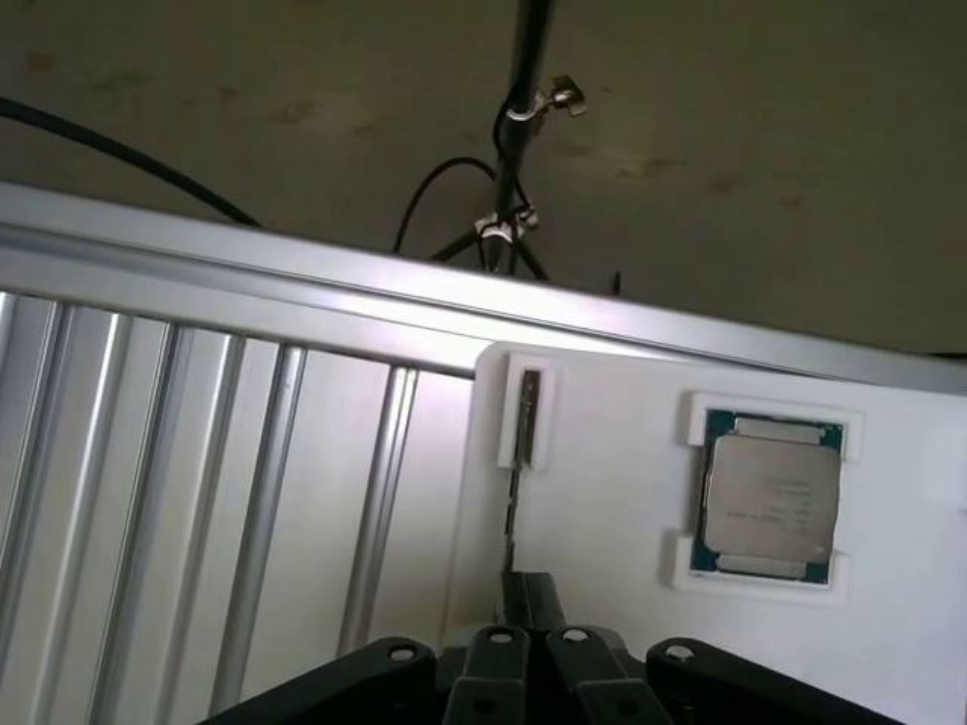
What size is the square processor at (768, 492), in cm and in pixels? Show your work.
Actual span ~ 5.1 cm
Edge pixels: (760, 576), (777, 419)
Span in the image = sqrt((777 - 760)**2 + (576 - 419)**2) = 158 px
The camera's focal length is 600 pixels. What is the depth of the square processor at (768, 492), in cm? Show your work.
Depth = focal length * actual span / span in the image = 600 * 5.1 / 158 = 19.4 cm
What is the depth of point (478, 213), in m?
1.10
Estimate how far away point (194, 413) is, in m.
0.21
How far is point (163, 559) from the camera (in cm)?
20.6
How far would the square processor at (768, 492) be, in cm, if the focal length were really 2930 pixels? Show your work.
Depth = focal length * actual span / span in the image = 2930 * 5.1 / 158 = 94.6 cm
